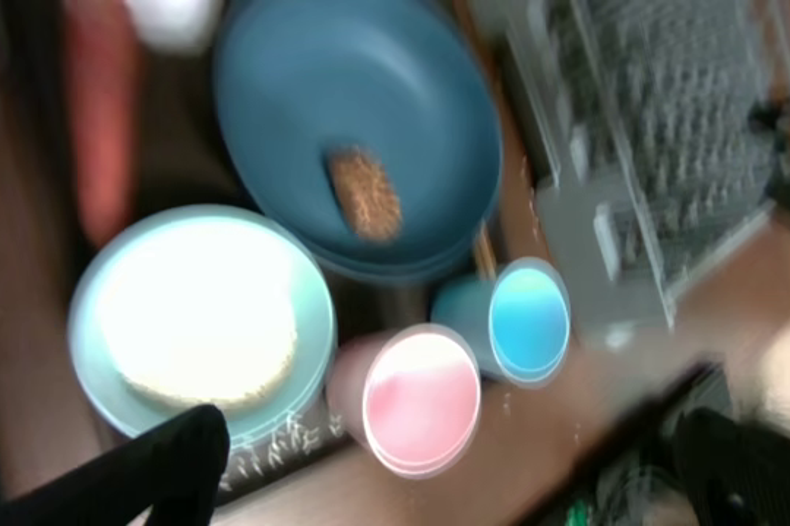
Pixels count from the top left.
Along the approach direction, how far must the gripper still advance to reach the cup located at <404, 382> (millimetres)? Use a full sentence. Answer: Measured along the approach axis, the fingertips are short of the cup located at <404, 382> by 160 millimetres.
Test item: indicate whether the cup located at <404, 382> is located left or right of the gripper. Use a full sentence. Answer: To grasp the cup located at <404, 382>, the jaws have to slide left.
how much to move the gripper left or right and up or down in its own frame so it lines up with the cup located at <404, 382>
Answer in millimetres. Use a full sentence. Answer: The sideways and vertical offset from the gripper's axis to the cup located at <404, 382> is 31 millimetres left and 123 millimetres down.
